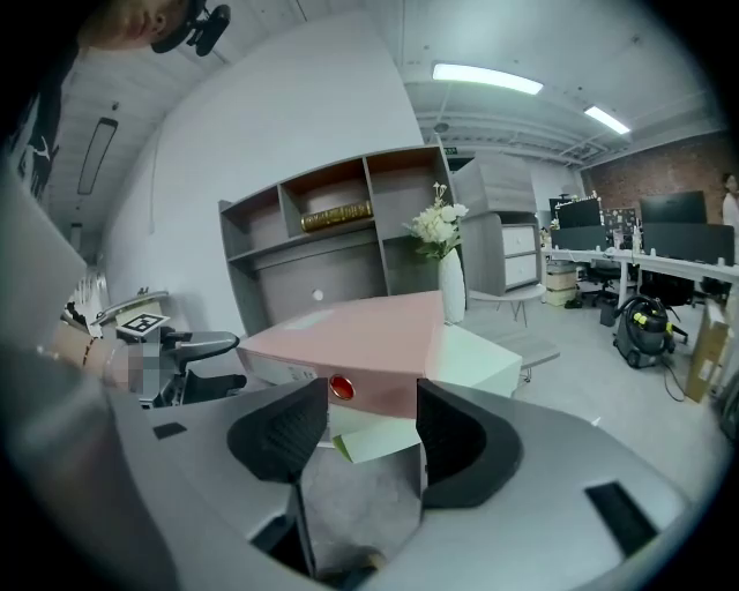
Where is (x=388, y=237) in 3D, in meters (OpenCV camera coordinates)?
(0.055, -0.182, 0.517)

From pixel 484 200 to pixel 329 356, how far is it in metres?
0.889

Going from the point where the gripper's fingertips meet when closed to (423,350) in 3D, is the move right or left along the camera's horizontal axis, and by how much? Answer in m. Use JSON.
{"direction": "right", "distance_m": 0.052}

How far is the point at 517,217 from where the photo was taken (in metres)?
0.697

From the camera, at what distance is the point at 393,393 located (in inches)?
5.13

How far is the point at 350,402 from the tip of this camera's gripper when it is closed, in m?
0.075

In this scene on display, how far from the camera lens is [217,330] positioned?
832 millimetres

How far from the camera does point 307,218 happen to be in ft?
1.595

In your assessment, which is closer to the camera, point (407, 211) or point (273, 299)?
point (407, 211)

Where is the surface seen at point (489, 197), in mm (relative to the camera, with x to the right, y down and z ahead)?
(525, -437, 626)

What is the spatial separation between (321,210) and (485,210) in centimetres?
72.0

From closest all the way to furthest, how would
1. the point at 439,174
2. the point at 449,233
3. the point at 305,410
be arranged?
1. the point at 305,410
2. the point at 449,233
3. the point at 439,174

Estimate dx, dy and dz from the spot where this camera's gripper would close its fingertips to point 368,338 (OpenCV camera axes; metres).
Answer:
(0.005, -0.006, 0.083)

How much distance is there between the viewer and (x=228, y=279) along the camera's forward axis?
75.1cm

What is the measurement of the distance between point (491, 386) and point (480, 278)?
86.0 cm

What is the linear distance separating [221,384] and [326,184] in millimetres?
696

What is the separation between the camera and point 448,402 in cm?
6.4

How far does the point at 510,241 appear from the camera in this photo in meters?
0.686

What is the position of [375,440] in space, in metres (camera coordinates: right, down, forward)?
(0.005, 0.141, 0.142)

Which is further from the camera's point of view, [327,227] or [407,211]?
[407,211]

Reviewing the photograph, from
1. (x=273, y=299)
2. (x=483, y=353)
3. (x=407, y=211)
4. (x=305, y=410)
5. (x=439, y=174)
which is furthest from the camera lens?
(x=273, y=299)

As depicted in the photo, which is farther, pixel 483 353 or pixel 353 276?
pixel 353 276

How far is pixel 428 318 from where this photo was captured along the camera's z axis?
207mm

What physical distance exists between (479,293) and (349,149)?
937 mm

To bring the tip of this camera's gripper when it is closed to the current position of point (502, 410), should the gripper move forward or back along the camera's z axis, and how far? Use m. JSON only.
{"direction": "back", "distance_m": 0.058}

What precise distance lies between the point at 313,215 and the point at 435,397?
546 millimetres

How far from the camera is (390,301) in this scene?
33.1 centimetres
